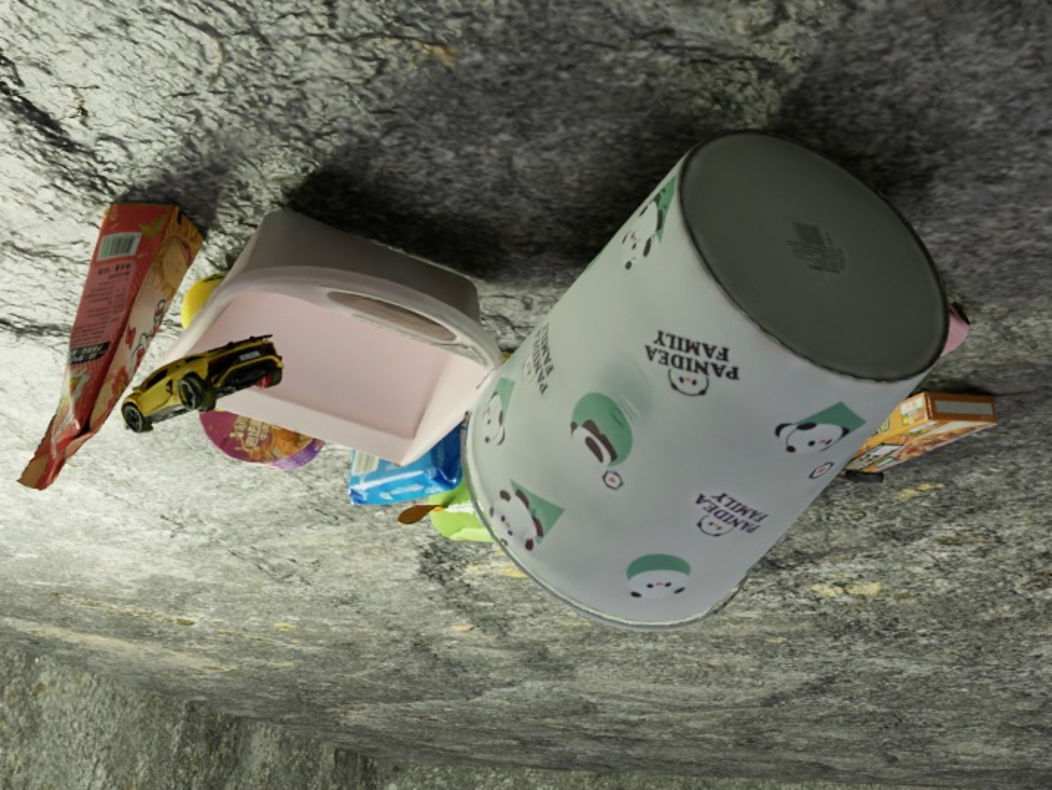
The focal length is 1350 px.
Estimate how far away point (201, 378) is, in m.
0.93
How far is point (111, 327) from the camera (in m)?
0.94
